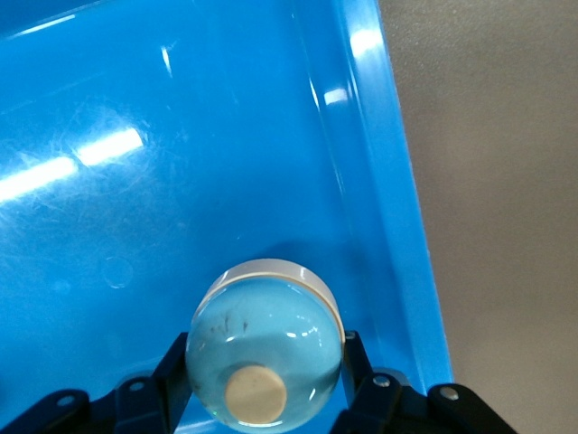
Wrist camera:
Would you say pixel (x=385, y=307) is behind the blue bell at (x=264, y=352), depth-wise, from the camera's view? (Y/N)
Y
Would you say pixel (x=492, y=417) is behind pixel (x=329, y=112), depth-wise, from the camera's view? (Y/N)
N
What's the as-the-crow-flies distance from the blue bell at (x=264, y=352) to pixel (x=509, y=151), in cm? Tell me briefly.
Roughly 13.7 cm in a straight line.
Not the pixel distance, the real one: how far is pixel (x=329, y=112) from pixel (x=213, y=76), in cm? Tell me briefly.
Best guess: 5.1 cm.
For this image, determine the depth of pixel (x=444, y=358). Measure in cm. Tell me briefly.
Close to 14.7 cm.
depth of pixel (x=509, y=151)
Measure in cm. Tell me briefly.
The depth is 15.6 cm.
Along the viewing direction, how far away is pixel (x=51, y=153), in cm? Tell me briefly.
The camera is 15.4 cm from pixel (x=51, y=153).
